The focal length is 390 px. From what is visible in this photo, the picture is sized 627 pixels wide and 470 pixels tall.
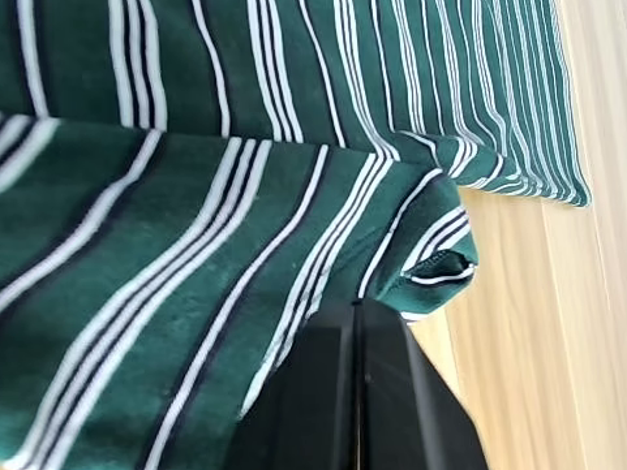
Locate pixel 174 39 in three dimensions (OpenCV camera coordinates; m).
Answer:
(-0.038, -0.053, 0.115)

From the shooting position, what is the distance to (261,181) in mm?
118

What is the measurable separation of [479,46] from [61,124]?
0.817 ft

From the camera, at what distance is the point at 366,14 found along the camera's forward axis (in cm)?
18.0

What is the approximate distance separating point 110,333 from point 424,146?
15.1cm

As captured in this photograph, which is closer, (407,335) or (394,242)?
(407,335)

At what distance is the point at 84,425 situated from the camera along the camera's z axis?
8.3 cm

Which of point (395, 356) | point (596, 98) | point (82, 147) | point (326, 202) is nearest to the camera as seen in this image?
point (395, 356)

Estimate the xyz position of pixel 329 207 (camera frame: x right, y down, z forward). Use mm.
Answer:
(5, -9, 132)

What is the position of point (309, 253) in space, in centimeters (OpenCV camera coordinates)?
(-0.1, 0.6, 12.5)

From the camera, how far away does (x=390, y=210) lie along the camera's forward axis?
0.15 metres

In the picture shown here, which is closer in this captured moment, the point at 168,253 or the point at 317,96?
the point at 168,253

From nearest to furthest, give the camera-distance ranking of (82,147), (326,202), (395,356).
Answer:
(395,356), (82,147), (326,202)

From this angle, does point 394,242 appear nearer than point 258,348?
No

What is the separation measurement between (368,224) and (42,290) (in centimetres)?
9.7

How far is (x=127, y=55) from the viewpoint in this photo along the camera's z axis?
0.343 ft

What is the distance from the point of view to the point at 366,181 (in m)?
0.14

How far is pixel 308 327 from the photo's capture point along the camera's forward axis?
83 millimetres

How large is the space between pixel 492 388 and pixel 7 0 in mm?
247

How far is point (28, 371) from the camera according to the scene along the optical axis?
0.256ft

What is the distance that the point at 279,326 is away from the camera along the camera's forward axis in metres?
0.11

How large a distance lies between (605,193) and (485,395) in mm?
319

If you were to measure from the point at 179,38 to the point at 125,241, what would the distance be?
0.06m
